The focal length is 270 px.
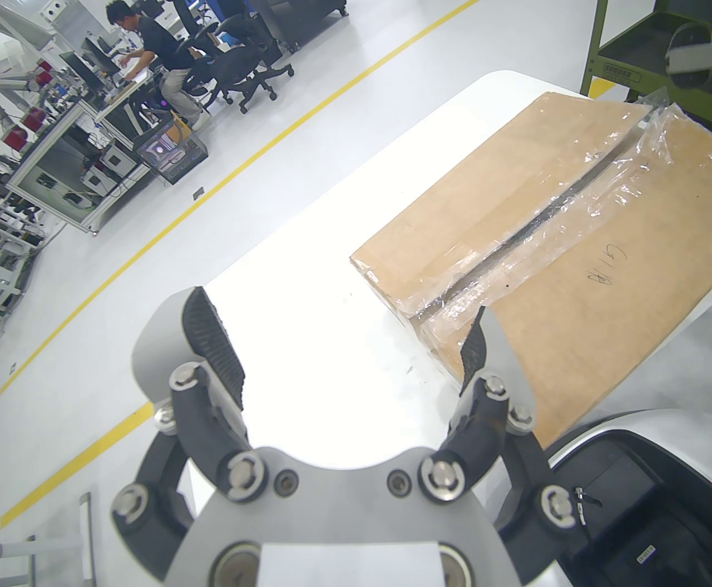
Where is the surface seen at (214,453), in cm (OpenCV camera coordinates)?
(-3.3, 4.0, 6.5)

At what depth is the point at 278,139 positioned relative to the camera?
2.058 m

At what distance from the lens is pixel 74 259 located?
9.183 feet

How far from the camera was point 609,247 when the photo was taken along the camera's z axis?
20.7 centimetres

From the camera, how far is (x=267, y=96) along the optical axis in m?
2.456

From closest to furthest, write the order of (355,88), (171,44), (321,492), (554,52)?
(321,492) → (554,52) → (355,88) → (171,44)

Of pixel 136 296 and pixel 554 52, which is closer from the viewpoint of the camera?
pixel 554 52

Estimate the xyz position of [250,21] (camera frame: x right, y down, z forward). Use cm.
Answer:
(-80.5, -229.7, 206.1)

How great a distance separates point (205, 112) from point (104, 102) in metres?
0.950

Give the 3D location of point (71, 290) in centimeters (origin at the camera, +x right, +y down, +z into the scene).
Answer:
(-276.5, -5.1, 250.0)

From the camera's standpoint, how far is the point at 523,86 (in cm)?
52.1

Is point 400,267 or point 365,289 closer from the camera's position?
point 400,267

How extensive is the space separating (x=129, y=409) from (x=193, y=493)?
59.36 inches

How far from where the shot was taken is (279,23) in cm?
238.7

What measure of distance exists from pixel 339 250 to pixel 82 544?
207.5 centimetres

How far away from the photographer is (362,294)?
0.474m

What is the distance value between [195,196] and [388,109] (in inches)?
66.44

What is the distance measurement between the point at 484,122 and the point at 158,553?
2.310 ft

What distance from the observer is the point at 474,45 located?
5.336 feet

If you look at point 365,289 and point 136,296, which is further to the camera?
point 136,296

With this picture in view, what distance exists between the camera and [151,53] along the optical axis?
2.279 meters

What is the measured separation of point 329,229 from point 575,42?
79.23 inches

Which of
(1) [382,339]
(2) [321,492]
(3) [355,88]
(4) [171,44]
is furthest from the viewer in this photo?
(4) [171,44]
